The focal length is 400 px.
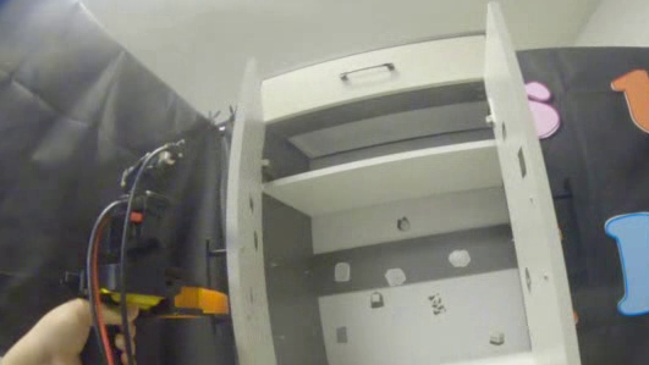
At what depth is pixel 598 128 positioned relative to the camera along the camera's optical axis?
911 mm

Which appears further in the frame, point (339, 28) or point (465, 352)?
point (339, 28)

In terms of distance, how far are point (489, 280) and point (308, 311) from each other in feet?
1.481

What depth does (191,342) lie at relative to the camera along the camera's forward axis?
3.970ft

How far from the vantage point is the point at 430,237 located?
92.1 centimetres

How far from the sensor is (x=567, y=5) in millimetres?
2043

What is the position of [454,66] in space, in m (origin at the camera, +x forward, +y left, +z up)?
(0.767, -0.240, 0.285)

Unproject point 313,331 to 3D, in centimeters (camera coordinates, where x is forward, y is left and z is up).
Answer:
(90.4, 4.4, -40.1)

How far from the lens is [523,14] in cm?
221.4

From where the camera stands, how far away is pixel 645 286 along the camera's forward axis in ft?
2.335

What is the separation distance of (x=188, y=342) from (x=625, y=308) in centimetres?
136.9

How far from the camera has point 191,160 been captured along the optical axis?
1442mm

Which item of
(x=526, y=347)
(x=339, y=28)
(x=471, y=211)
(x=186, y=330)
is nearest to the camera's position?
(x=526, y=347)

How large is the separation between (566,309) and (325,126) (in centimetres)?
70.7

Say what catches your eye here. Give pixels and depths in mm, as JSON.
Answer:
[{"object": "shoe cabinet", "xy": [403, 289], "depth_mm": 905}]

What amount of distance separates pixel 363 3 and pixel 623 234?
7.056 ft

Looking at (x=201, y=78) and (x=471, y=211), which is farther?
(x=201, y=78)

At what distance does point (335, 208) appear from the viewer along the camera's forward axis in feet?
3.274
